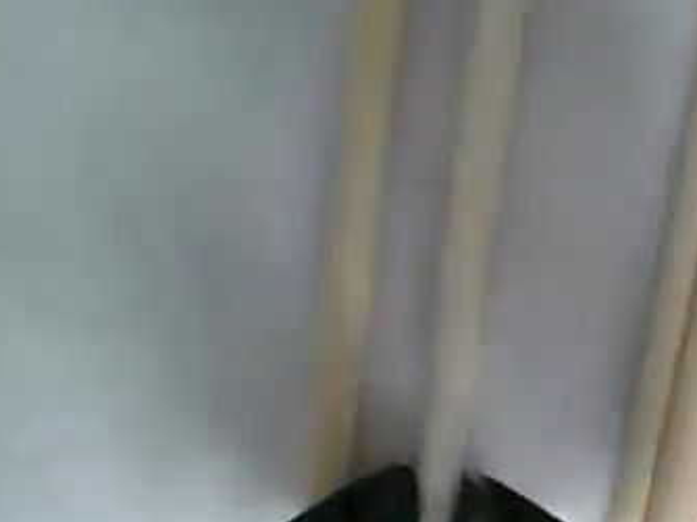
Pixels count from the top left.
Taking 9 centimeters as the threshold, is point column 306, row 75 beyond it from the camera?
Yep.
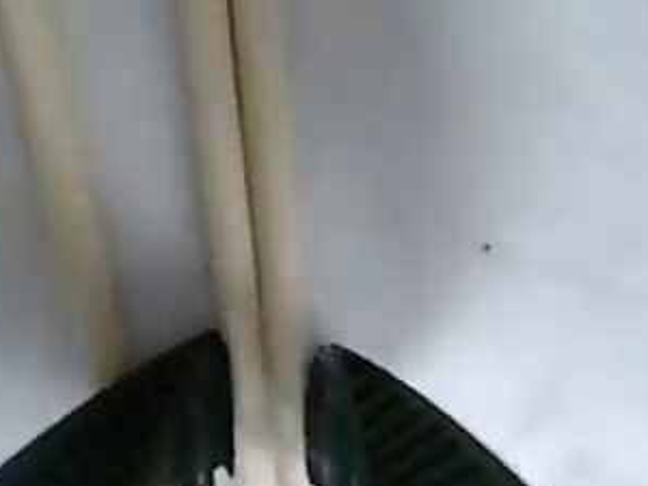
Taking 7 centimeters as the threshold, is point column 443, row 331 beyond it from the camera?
Yep.
